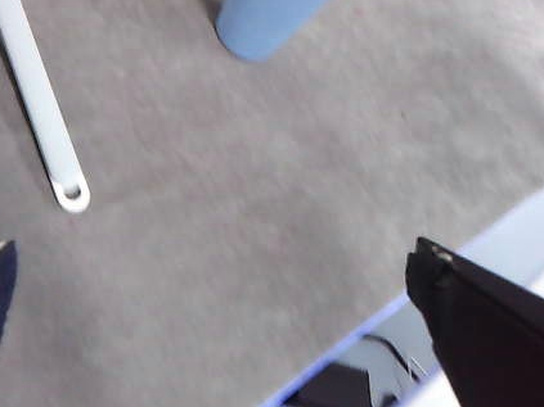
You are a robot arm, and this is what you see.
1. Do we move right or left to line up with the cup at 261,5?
right
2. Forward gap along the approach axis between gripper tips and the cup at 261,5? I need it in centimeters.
35.1
